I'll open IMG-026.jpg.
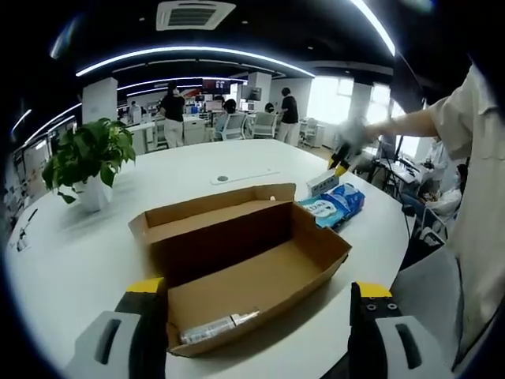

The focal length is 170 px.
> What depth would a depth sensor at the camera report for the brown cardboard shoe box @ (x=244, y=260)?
30.8 centimeters.
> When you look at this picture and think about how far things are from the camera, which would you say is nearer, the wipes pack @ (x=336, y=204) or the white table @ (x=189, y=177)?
The wipes pack.
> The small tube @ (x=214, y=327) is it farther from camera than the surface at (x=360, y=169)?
No.
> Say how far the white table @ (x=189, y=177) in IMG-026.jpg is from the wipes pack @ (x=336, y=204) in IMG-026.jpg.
51.1 centimeters.
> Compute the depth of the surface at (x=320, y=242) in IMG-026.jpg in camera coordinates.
29.4 centimeters.
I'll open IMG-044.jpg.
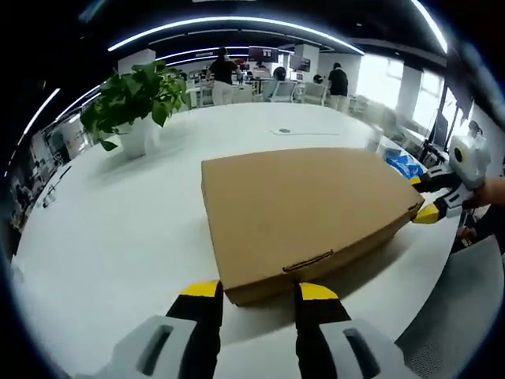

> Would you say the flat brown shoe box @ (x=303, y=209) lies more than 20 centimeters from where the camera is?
No.
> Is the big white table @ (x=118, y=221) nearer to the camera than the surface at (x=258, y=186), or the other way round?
The surface at (x=258, y=186).
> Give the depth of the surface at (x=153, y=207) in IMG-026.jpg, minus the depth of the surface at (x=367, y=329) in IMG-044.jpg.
36.3 centimeters.
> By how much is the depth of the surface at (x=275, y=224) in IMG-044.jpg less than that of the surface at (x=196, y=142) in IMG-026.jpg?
261.5 centimeters.
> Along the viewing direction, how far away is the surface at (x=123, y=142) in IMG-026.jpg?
36.6 centimeters.
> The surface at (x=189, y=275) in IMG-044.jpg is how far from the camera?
18.1 centimeters.
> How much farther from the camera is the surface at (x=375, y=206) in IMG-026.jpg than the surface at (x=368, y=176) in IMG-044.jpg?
36.6 centimeters.
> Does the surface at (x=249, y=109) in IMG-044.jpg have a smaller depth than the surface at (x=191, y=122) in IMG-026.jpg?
Yes.
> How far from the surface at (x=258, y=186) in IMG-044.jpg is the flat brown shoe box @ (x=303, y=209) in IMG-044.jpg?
4.7 centimeters.
